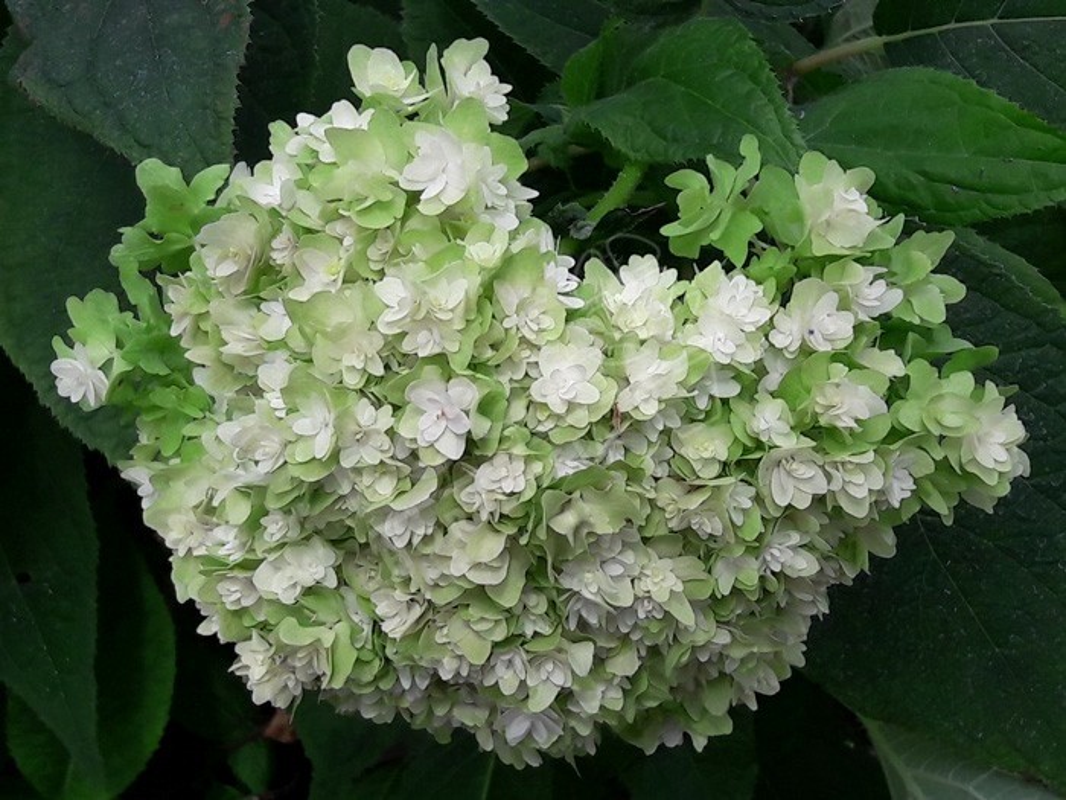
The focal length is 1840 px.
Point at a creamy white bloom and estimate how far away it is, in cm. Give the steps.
Position in the image: (836, 209)
Edge pixels: (826, 163), (847, 250)
Apparent span = √((847 - 826)² + (250 - 163)²) = 89 px
True span ≈ 1.7 cm
Distance = focal length × true span / apparent span = 1840 × 1.7 / 89 = 35.1 cm
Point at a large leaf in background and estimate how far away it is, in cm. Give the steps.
Position in the image: (683, 93)
Edge pixels: (564, 78), (786, 108)
Apparent span = √((786 - 564)² + (108 - 78)²) = 224 px
True span ≈ 4.5 cm
Distance = focal length × true span / apparent span = 1840 × 4.5 / 224 = 37.0 cm
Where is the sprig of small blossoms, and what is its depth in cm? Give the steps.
Position in the image: (524, 421)
Edge pixels: (52, 368), (1027, 467)
Apparent span = √((1027 - 52)² + (467 - 368)²) = 980 px
True span ≈ 18.2 cm
Distance = focal length × true span / apparent span = 1840 × 18.2 / 980 = 34.2 cm
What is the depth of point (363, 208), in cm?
33.1
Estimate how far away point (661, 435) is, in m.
0.338
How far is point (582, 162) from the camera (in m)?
0.411
